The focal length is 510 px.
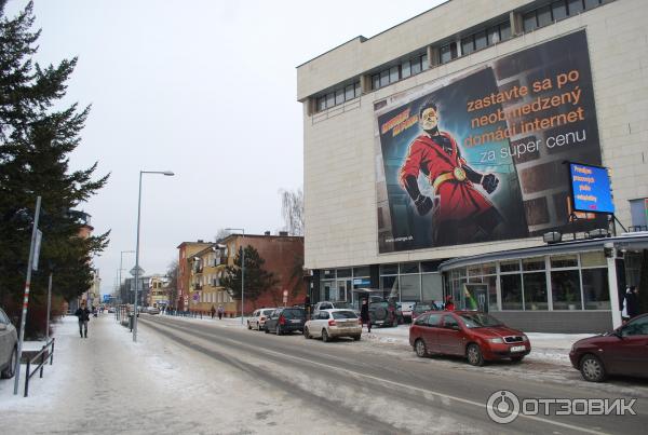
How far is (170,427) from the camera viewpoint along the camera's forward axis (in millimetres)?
7543

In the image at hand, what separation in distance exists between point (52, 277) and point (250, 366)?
13.3 m

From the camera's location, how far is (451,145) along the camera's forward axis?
37312 mm

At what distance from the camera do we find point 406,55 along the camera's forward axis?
1671 inches

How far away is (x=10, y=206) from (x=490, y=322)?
16.5m

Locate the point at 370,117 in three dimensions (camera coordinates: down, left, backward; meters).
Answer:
(-8.90, -4.16, -45.03)

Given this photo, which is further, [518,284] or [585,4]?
[585,4]

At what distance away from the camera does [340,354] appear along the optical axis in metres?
17.8

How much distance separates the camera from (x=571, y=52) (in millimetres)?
31719

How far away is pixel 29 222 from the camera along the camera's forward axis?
64.0 ft

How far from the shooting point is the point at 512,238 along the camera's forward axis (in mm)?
33281

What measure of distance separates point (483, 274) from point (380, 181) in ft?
59.9

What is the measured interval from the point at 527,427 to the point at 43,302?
26.4m

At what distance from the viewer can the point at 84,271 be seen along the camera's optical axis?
4700 cm

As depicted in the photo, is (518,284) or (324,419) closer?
(324,419)

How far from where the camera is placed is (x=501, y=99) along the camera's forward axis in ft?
114

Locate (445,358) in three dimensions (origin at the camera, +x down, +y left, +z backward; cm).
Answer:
(447, -384, -1606)

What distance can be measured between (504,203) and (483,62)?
34.7ft

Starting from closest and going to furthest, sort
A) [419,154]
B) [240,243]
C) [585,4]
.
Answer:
[585,4]
[419,154]
[240,243]

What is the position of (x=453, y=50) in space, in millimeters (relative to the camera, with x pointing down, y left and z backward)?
(-13090, -10092, -39750)

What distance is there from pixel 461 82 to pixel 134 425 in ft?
115

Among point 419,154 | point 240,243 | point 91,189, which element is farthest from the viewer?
point 240,243

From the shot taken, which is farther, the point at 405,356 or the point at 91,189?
the point at 91,189
